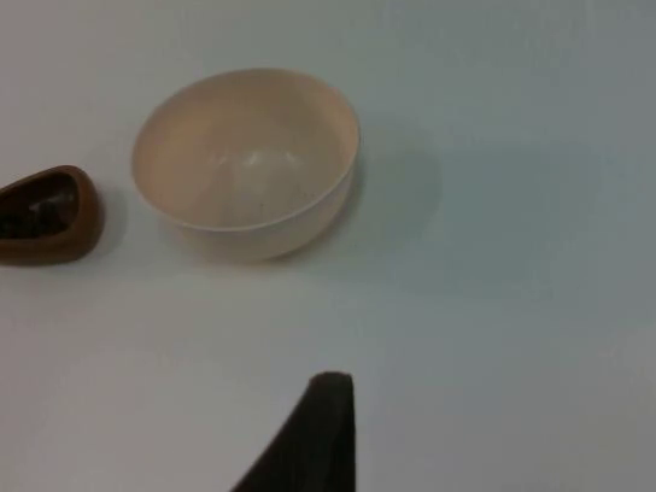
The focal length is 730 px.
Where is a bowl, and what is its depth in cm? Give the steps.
Location: (247, 165)
Edge pixels: (170, 97), (336, 214)
Span in the image = √((336 − 170)² + (214 − 97)²) = 203 px
Actual span ≈ 13.8 cm
Depth = focal length × actual span ÷ span in the image = 730 × 13.8 ÷ 203 = 49.6 cm
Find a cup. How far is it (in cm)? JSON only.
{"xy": [47, 215], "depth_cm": 51.5}
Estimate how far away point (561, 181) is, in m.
0.52
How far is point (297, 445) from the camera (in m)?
0.09
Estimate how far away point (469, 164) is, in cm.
53.4
